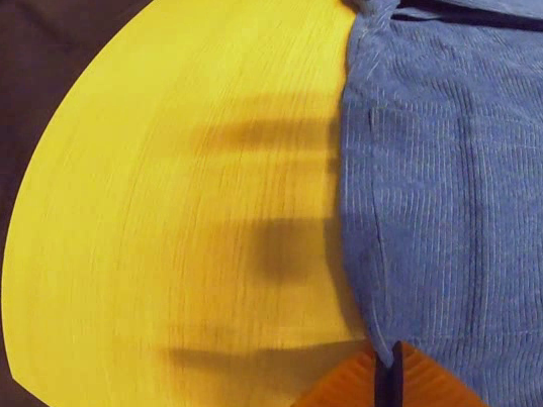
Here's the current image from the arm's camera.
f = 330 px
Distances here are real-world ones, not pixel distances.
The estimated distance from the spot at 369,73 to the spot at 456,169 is four inches.
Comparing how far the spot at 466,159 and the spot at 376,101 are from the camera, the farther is the spot at 376,101.
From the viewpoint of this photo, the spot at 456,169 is six inches away.
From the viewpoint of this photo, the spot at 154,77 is eleven inches away.
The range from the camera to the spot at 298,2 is eleven inches.
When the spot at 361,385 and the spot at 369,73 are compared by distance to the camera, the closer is the spot at 361,385.
